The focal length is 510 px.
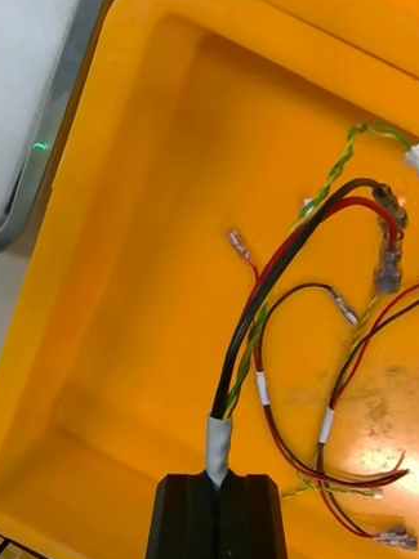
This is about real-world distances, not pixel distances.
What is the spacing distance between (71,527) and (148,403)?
0.079 m

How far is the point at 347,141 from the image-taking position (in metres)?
0.227

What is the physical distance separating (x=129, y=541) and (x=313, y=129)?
0.834 feet

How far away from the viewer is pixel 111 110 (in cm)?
17.9

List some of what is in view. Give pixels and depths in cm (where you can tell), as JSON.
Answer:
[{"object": "black cable", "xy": [289, 246]}, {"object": "yellow bin", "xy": [76, 256], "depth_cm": 21.9}]

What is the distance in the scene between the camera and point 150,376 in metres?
0.311

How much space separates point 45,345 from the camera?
0.248m

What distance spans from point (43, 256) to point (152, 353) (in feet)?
0.361

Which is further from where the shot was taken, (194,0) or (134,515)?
(134,515)

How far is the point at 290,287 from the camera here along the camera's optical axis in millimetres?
265

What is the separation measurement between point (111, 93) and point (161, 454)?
9.39 inches

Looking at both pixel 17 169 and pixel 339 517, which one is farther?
pixel 339 517

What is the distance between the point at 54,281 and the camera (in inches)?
8.55

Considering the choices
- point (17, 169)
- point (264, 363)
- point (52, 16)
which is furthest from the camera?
point (264, 363)

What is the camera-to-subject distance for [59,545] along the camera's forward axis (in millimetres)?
291

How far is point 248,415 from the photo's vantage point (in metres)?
0.305

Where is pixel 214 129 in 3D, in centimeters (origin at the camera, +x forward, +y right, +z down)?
(24.0, 0.3, -7.2)

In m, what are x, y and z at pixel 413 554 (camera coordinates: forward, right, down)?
(0.327, 0.128, 0.172)
